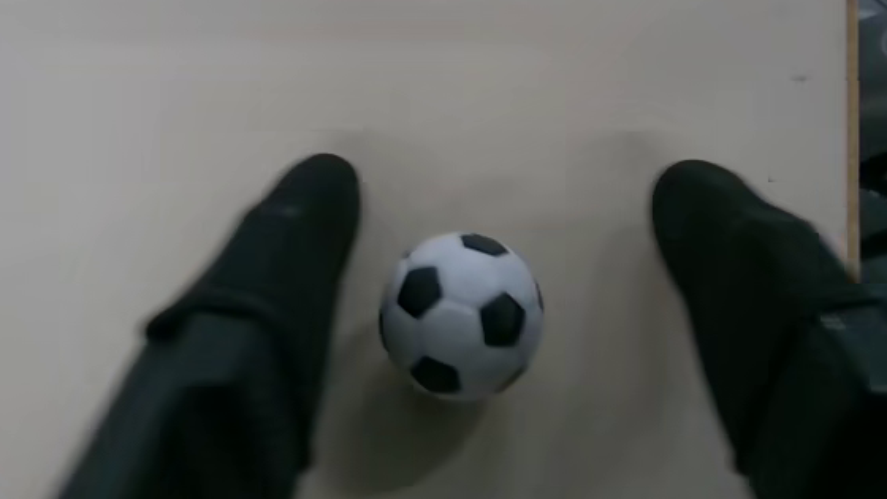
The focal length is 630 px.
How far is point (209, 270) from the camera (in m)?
0.072
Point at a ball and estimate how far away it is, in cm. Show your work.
Position in the image: (461, 314)
Opposite edges: (461, 233), (461, 401)
Size in the image = 401 - 233 = 168 px
Actual size ≈ 2.3 cm
Distance = focal length × actual size / size in the image = 630 × 2.3 / 168 = 8.6 cm
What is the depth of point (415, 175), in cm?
11.9
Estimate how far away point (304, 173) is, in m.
0.103
